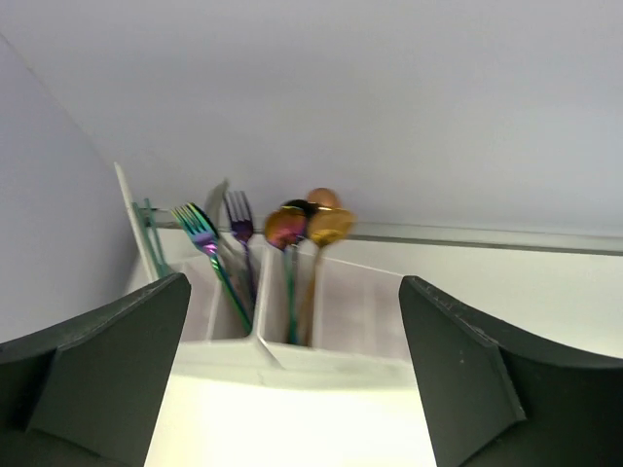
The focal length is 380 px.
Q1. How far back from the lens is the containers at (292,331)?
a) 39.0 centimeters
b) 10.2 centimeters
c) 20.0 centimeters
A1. a

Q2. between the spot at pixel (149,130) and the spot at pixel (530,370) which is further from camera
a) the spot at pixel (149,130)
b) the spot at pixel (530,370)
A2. a

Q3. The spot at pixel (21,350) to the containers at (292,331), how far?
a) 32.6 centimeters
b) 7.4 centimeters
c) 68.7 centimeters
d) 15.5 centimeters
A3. a

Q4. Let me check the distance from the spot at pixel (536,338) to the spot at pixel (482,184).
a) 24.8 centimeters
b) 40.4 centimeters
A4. b

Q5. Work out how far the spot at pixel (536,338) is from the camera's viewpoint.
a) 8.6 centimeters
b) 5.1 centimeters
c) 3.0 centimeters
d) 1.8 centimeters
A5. a

